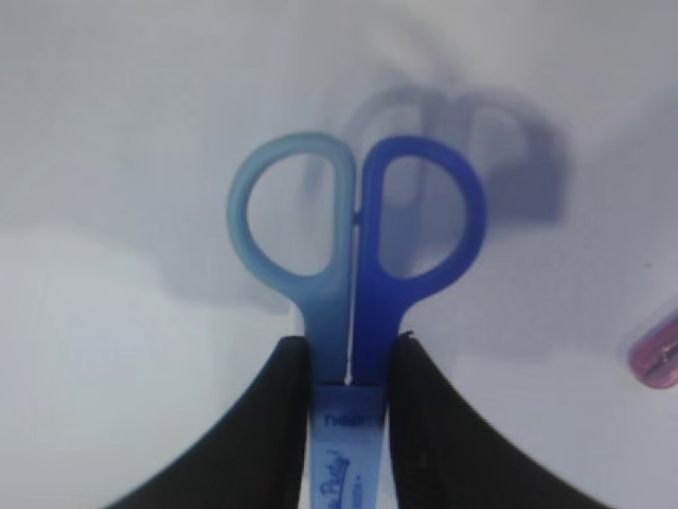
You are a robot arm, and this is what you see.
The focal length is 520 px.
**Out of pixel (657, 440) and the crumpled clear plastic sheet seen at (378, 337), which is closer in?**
I'd need a view that shows the crumpled clear plastic sheet, and this one doesn't.

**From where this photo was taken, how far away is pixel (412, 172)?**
The camera is 13.4 centimetres from pixel (412, 172).

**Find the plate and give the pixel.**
I can't spot any plate.

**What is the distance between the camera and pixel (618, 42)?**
Close to 12.6 centimetres.

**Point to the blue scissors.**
(355, 223)

